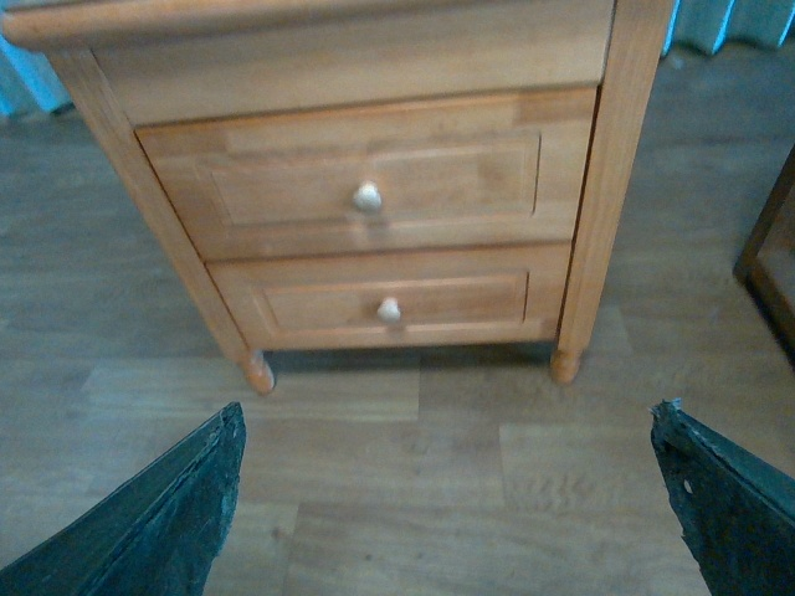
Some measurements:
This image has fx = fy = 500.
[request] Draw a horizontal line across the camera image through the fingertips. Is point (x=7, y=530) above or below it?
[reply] below
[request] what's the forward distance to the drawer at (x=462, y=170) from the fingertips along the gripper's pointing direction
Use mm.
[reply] around 341 millimeters
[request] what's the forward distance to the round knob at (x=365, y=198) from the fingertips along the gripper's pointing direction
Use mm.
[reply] around 341 millimeters
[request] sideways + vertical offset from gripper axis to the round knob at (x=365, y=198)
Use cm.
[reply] 3.7 centimeters left, then 6.5 centimeters down
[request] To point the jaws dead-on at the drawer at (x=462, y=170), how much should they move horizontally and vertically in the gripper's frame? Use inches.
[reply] 1.8 inches right, then 1.6 inches down
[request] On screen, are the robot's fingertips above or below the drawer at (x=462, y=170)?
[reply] below
